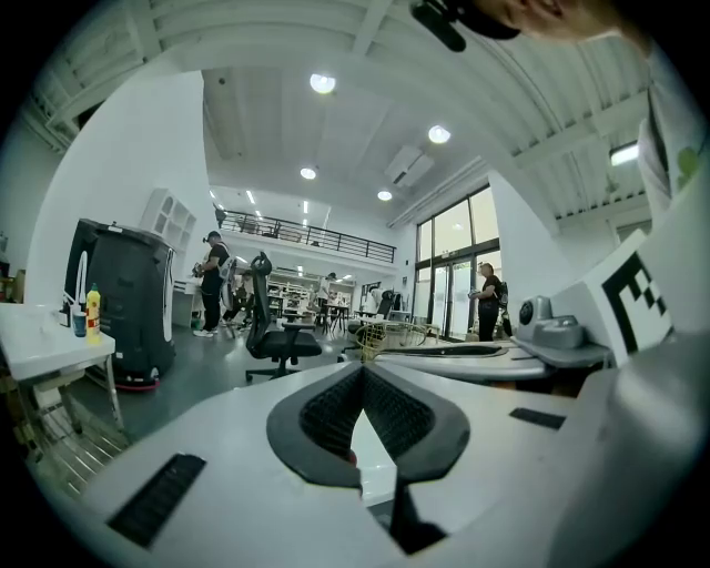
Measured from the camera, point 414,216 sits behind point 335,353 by 335 centimeters.
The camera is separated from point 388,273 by 660 centimeters.
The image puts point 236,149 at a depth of 403 centimeters.
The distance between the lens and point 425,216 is 560 centimeters.
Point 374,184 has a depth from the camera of 538 centimeters.
